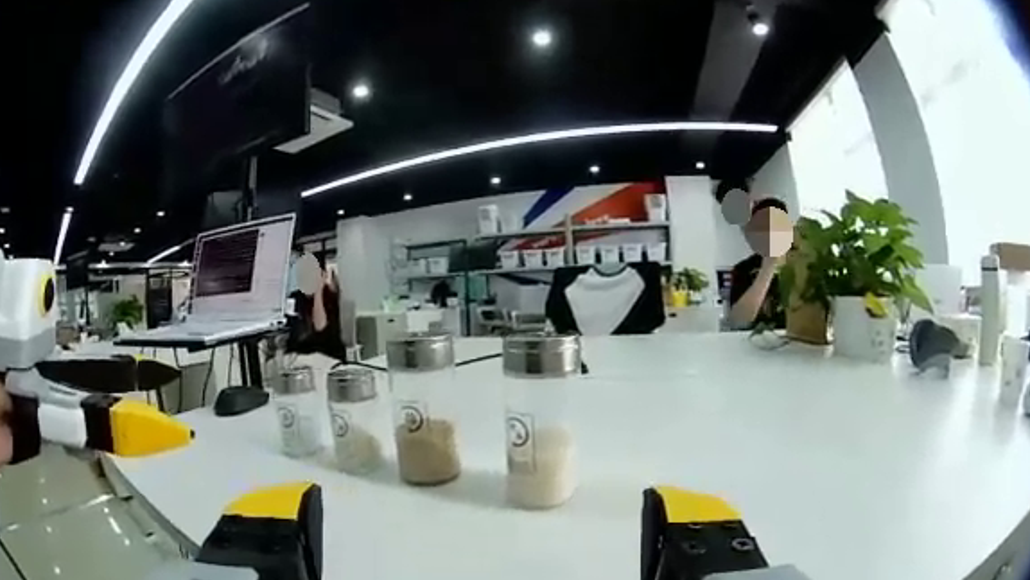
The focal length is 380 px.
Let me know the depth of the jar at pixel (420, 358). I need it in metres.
0.283 metres.
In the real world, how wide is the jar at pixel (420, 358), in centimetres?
4.5 centimetres.
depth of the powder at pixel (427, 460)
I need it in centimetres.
28.6 centimetres.
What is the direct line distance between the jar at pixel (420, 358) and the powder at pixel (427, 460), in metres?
0.083 metres.
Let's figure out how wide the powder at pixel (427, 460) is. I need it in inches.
1.8 inches.
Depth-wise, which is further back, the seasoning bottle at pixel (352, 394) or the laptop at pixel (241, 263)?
The laptop.
